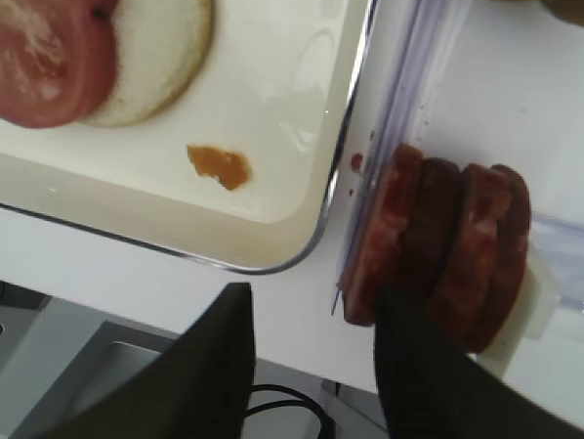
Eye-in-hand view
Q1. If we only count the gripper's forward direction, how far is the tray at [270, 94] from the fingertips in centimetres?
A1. 8.1 cm.

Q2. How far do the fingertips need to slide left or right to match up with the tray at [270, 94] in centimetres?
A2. 1.6 cm left.

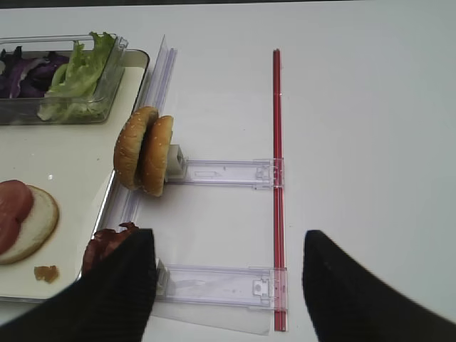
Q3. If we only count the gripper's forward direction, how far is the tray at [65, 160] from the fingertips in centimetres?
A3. 30.5 cm.

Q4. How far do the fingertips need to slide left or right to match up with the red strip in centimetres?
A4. 5.1 cm right.

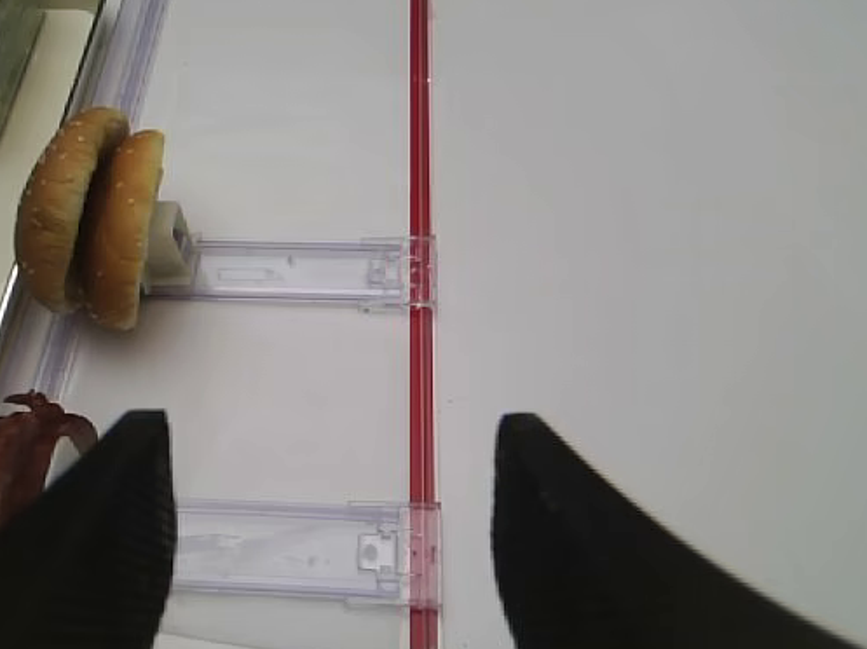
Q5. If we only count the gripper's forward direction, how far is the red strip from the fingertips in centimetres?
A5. 14.3 cm.

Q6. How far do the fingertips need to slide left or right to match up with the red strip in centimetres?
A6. 3.4 cm right.

